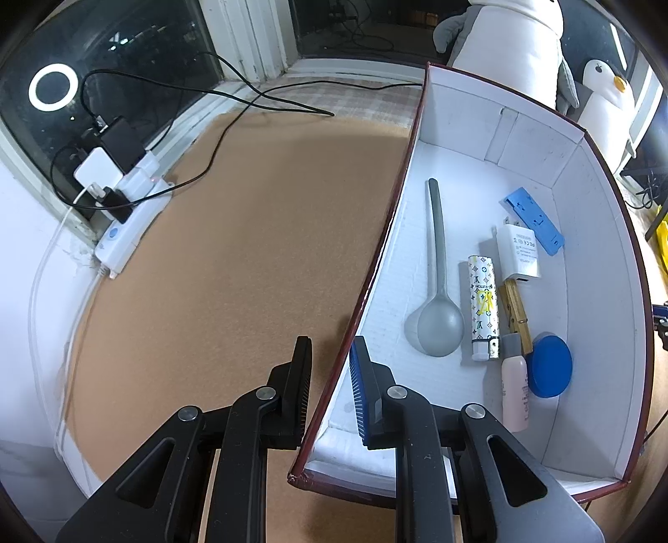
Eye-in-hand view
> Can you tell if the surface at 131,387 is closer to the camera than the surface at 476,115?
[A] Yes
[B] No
[A]
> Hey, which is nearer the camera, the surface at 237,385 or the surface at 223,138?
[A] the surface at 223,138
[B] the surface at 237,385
[B]
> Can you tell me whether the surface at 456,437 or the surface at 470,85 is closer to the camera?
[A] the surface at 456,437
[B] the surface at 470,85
[A]
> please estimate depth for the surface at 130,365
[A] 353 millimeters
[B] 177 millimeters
[B]
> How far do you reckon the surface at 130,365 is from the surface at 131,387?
22 millimeters
